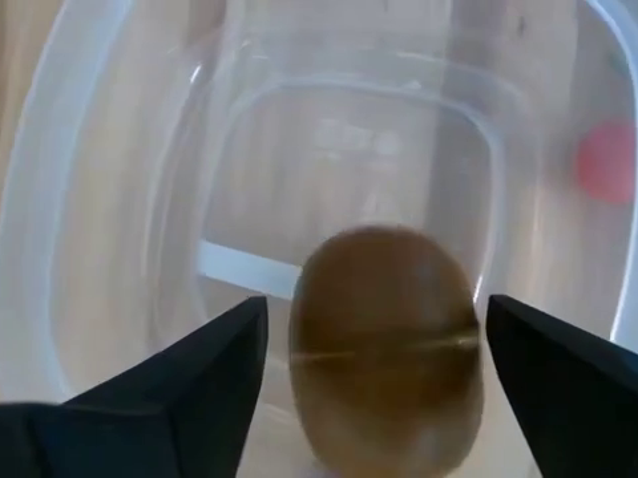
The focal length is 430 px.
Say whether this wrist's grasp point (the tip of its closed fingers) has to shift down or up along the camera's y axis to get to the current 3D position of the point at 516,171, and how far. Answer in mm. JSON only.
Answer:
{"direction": "up", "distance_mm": 42}

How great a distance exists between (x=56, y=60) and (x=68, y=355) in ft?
0.398

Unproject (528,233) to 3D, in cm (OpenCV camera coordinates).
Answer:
(7.0, -0.2, 14.1)

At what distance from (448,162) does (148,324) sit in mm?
126

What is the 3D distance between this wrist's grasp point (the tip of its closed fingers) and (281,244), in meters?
0.060

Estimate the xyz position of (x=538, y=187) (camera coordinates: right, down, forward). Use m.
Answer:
(0.074, -0.017, 0.141)

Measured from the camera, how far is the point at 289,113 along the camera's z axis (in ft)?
0.529

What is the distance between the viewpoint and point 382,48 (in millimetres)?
156

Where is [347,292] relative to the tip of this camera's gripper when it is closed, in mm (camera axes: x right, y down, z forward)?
(-9, -5, 1)

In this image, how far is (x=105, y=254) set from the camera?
17.3cm

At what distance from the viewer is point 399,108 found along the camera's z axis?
0.501ft

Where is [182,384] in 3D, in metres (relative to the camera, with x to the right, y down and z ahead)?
(-0.020, 0.021, 0.064)

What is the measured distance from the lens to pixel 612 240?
0.445 feet

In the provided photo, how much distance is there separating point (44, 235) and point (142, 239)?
0.145 feet

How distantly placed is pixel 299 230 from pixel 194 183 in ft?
0.149

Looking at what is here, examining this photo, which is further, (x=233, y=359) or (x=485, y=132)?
(x=485, y=132)

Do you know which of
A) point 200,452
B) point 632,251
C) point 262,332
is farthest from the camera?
point 632,251

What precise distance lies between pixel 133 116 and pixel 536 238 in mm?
158

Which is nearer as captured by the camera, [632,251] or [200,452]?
[200,452]

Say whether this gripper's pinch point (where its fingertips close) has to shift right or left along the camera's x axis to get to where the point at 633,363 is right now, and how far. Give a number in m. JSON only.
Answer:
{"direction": "right", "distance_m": 0.034}

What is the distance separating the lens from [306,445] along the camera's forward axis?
0.493ft

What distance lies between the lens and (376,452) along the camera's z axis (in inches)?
4.12

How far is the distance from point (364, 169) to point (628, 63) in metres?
0.094

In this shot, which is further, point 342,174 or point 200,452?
point 342,174

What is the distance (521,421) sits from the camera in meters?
0.088

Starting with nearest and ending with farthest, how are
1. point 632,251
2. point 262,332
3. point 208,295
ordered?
point 262,332
point 632,251
point 208,295

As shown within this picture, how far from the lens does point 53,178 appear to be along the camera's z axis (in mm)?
180
